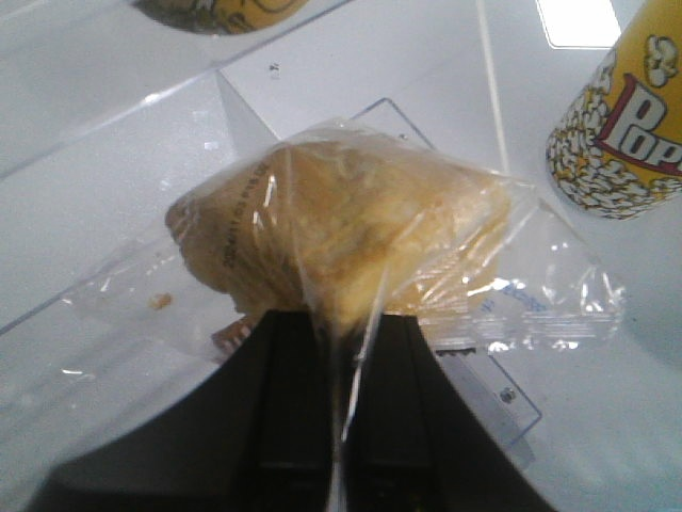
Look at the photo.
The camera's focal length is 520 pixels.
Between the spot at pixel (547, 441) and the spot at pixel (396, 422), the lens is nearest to the spot at pixel (396, 422).
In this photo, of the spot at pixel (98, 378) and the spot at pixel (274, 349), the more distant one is the spot at pixel (98, 378).
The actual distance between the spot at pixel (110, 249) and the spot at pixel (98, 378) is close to 7.8 cm.
